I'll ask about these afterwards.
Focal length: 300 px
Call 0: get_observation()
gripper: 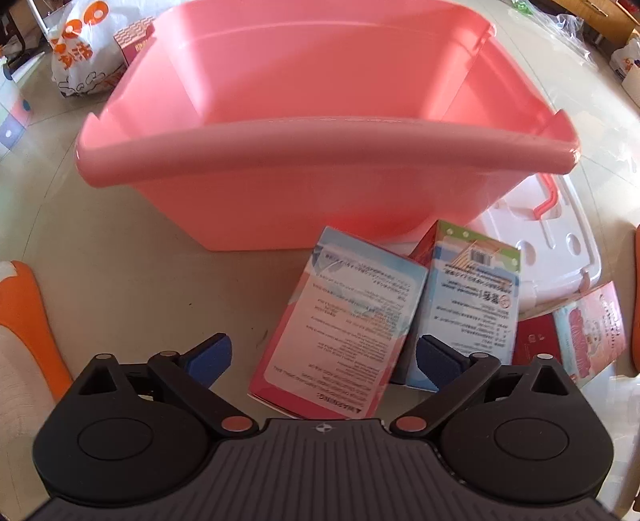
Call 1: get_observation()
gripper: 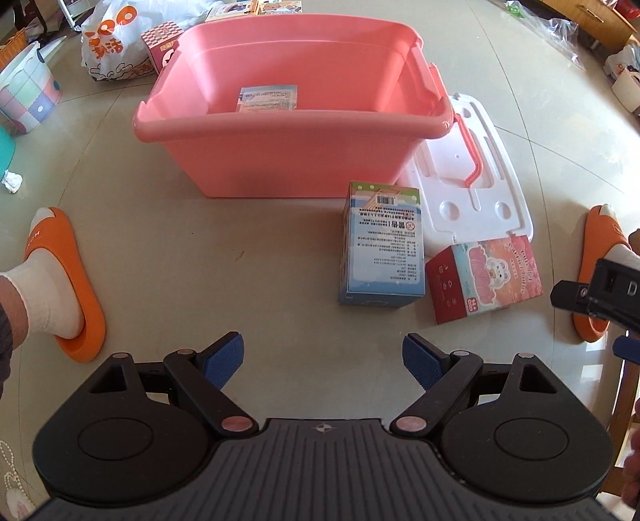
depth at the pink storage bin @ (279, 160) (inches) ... 10.4
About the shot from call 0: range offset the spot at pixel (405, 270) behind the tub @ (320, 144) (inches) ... 3.1
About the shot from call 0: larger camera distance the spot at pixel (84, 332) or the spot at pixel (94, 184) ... spot at pixel (84, 332)
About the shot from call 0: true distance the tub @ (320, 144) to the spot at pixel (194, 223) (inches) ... 4.9
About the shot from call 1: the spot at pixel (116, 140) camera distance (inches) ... 14.9
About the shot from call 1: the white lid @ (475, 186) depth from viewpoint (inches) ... 13.9
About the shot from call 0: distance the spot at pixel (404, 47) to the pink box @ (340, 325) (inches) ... 9.4
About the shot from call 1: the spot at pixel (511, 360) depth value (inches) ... 11.9
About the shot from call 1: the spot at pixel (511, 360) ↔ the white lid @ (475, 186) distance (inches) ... 9.1
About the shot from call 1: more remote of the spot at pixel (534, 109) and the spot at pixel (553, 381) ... spot at pixel (534, 109)
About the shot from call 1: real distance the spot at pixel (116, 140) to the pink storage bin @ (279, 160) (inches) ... 13.5
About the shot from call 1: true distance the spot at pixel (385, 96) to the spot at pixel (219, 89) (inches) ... 8.7
